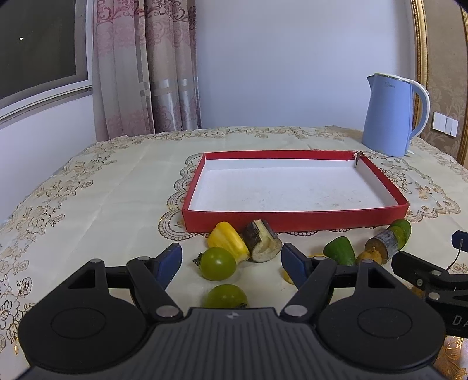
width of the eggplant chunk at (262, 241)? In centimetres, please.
My estimate is 3.1 centimetres.
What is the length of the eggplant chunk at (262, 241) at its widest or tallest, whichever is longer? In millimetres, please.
around 45 millimetres
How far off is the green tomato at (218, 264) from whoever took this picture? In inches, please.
The depth is 7.7 inches.
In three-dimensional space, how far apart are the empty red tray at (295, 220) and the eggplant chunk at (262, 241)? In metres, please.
The distance is about 0.058 metres.
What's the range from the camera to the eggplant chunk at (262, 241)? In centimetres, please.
Its depth is about 21.3 centimetres.
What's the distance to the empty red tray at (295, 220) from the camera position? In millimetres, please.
I'd estimate 247 millimetres.
